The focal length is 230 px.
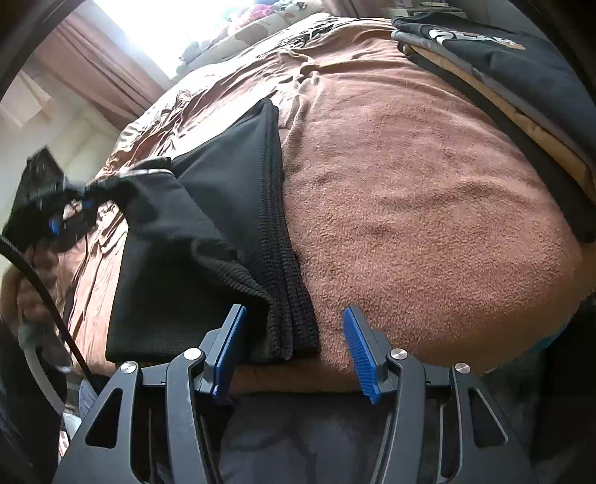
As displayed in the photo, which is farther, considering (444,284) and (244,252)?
(244,252)

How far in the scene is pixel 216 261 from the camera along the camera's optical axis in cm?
15.3

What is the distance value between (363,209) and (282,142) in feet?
0.473

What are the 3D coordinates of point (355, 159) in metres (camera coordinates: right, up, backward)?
(0.053, 0.080, -0.189)

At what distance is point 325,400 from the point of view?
0.135 meters

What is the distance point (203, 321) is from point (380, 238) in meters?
0.135

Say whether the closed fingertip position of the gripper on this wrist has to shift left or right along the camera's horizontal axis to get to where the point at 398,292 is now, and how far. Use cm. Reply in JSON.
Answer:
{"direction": "right", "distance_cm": 5.9}

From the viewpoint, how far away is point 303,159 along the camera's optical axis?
0.219m

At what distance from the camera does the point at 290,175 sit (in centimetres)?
21.6

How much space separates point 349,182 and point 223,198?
0.348 feet

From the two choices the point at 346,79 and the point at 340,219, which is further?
the point at 346,79

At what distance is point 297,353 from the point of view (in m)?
0.131

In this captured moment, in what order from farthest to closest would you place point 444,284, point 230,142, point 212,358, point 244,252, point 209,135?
point 209,135 > point 230,142 > point 244,252 > point 444,284 > point 212,358

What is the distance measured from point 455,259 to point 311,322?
9.6 cm

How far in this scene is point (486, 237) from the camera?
0.110 meters

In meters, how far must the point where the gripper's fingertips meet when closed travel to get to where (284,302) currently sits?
0.014

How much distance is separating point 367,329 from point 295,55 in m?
0.603

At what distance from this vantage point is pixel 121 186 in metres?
0.139

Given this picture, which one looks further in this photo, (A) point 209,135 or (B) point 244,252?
(A) point 209,135

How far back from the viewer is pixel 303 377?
0.136 m

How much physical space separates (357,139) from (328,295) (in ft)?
0.495

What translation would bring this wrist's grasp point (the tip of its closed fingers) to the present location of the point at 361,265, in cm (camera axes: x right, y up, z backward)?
(4.1, 2.8, -1.4)

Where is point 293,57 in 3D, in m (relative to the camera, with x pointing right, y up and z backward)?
(-0.004, 0.466, -0.416)

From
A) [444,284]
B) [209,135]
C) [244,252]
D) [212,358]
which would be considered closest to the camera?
[212,358]

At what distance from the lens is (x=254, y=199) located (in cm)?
17.7

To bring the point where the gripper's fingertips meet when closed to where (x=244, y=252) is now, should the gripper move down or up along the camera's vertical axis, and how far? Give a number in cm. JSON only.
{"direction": "up", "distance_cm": 3.5}

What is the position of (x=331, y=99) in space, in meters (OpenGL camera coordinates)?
(0.047, 0.195, -0.252)
